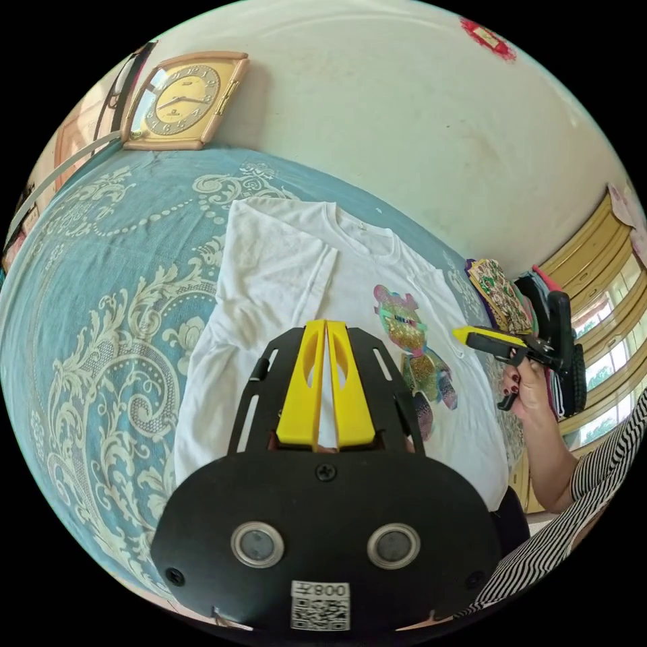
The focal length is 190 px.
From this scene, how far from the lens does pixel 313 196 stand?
0.473m

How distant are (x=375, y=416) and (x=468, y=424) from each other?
1.425 feet

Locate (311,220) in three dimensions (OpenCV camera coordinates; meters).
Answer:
(-0.032, -0.251, 0.397)

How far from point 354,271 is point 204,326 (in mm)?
298

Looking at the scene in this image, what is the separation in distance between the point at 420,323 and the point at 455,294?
0.377 meters

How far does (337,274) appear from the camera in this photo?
354 mm

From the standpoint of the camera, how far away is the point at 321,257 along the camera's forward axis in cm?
34.8

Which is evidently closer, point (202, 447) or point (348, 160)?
point (202, 447)

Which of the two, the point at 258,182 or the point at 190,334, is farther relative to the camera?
the point at 258,182

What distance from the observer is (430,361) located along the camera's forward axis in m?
0.355

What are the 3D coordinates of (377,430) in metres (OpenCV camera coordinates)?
(0.019, 0.037, 0.063)

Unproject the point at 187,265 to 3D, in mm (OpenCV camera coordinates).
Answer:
(-206, -96, 231)

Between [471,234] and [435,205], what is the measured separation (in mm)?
366

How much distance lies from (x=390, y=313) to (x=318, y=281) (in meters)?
0.163

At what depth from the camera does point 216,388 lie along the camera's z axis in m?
0.172

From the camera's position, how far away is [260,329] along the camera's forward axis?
22.6 centimetres

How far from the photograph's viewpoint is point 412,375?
1.038 feet

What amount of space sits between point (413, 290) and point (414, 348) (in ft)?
0.607

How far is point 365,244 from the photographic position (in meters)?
0.461

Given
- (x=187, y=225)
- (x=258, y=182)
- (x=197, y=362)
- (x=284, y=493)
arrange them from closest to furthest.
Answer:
(x=284, y=493) < (x=197, y=362) < (x=187, y=225) < (x=258, y=182)

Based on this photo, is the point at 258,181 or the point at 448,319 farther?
the point at 448,319

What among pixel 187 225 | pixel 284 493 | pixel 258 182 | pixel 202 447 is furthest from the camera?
pixel 258 182

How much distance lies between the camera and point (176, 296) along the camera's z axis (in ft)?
0.677
